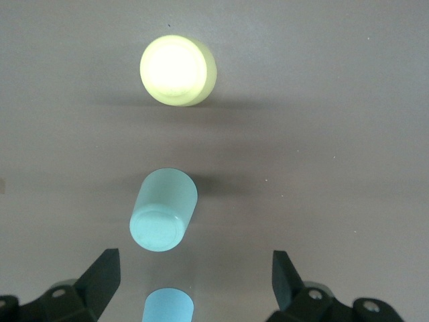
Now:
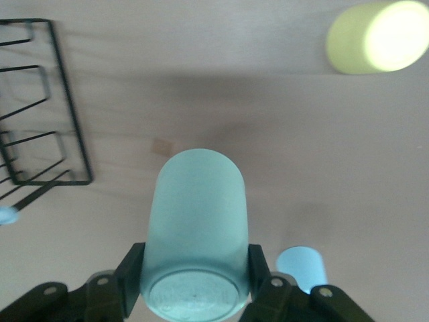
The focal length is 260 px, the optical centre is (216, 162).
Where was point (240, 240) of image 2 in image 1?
moved
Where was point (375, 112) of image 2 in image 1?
[218, 147]
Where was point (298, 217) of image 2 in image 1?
[160, 257]
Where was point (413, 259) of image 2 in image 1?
hidden
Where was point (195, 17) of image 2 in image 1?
[10, 46]
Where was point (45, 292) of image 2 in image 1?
on the gripper
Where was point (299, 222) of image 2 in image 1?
[162, 263]
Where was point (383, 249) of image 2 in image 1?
[255, 289]
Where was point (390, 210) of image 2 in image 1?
[254, 248]
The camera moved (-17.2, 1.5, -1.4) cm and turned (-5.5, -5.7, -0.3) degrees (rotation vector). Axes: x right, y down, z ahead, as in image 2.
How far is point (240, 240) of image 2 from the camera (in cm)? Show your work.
Match in image 1: it moved, so can't triangulate
Estimated depth ≈ 13.5 cm
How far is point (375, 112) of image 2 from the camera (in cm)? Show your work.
Match in image 1: (218, 147)
Lens distortion: small
Corrected for the turn = (218, 147) rotated by (5.5, 5.7, 0.3) degrees = (244, 122)
Parallax in x = 244 − 375 = -131 px
Pixels from centre = 244 − 216 = 28 px
Depth = (focal length × move right − pixels from centre × move ahead) ÷ parallax = (260 × (-17.2) − 28 × (-1.4)) ÷ (-131) = (-4472 − (-39.2)) ÷ (-131) = -4432.8 ÷ (-131) = 33.8 cm
